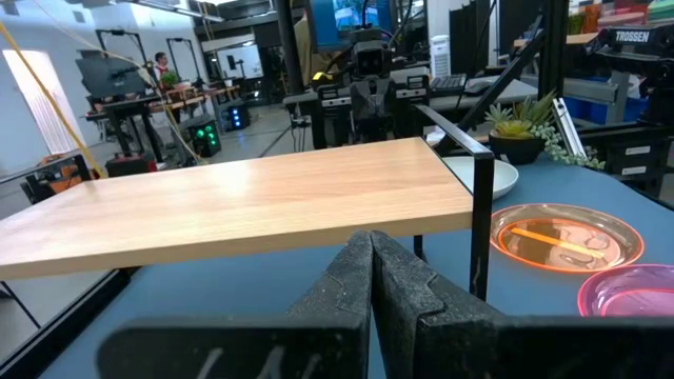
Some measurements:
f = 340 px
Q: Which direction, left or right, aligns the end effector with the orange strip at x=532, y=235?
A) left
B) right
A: B
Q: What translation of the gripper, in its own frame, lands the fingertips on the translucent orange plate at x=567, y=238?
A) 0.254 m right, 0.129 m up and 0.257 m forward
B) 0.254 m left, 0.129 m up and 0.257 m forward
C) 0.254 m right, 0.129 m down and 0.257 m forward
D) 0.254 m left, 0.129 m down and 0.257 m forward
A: C
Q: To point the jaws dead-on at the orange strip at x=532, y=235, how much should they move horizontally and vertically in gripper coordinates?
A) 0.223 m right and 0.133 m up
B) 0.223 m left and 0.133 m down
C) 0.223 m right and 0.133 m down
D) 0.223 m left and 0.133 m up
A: C
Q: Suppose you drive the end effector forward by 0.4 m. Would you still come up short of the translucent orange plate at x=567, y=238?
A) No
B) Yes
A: A
